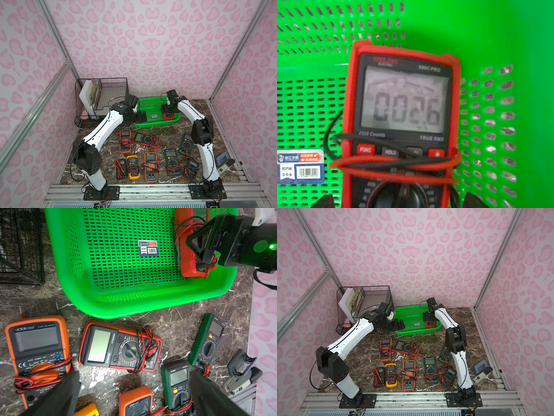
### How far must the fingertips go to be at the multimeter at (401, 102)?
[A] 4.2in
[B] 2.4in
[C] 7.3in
B

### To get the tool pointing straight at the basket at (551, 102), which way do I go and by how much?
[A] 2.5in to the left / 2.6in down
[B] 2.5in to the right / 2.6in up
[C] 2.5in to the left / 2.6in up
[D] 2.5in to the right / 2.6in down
B

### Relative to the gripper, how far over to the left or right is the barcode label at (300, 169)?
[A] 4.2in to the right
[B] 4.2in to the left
B

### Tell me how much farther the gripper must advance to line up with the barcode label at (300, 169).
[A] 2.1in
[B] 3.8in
A

